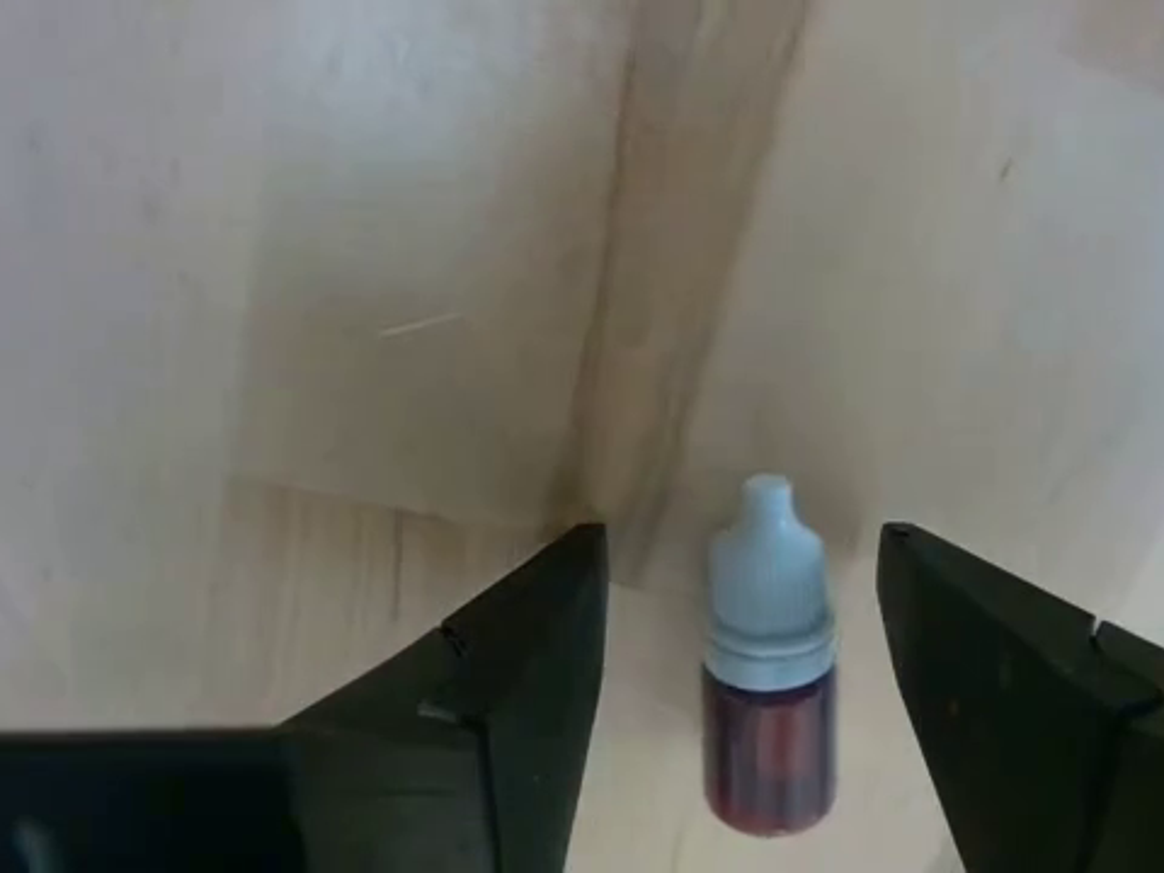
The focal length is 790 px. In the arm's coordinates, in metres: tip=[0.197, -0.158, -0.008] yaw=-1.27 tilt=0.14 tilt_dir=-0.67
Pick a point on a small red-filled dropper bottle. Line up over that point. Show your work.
Small red-filled dropper bottle: pixel (772, 619)
Where the gripper would land: (761, 567)
Error right in the picture: about -0.001 m
Error up in the picture: about -0.003 m
Picture right, in the arm's axes = (cos(yaw), sin(yaw)) = (cos(-1.27), sin(-1.27)) = (0.296, -0.955)
Picture up, in the arm's axes = (-sin(yaw), cos(yaw)) = (0.955, 0.296)
Move = error right * picture right + error up * picture up = -0.001 * (0.296, -0.955) + (-0.003) * (0.955, 0.296) = (-0.003, 0.000) m
Target = tip + move = (0.197, -0.158) + (-0.003, 0.000) = (0.194, -0.158) m
Distance to move = sqrt((-0.003)^2 + 0.000^2) = 0.003 m
Lined up before the move (within 0.02 m)? 0.003 < 0.02, so yes
